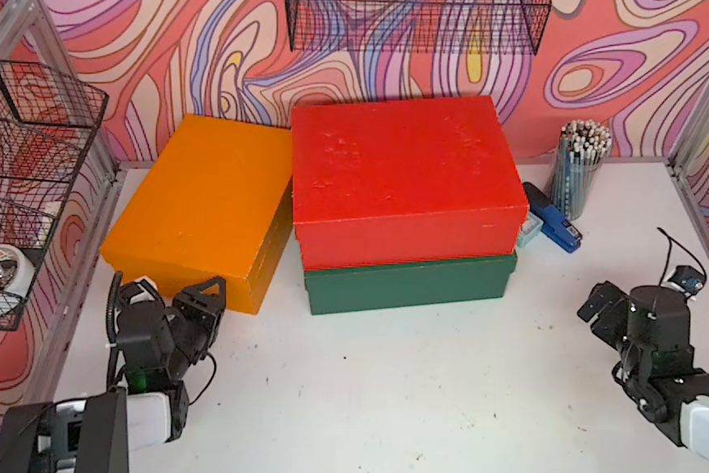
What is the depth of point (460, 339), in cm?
98.4
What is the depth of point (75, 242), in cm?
114.5
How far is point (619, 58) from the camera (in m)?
1.093
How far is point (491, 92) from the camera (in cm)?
114.4
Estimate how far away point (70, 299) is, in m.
1.070
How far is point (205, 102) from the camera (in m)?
1.157
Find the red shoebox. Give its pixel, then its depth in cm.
(371, 179), 88.7 cm
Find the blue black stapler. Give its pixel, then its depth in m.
(552, 220), 1.093 m
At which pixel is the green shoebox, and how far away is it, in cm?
(487, 278), 94.3 cm
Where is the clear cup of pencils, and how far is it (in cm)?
(584, 144), 100.7 cm
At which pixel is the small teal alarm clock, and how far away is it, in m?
(532, 225), 1.093 m
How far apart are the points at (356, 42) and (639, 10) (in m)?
0.488
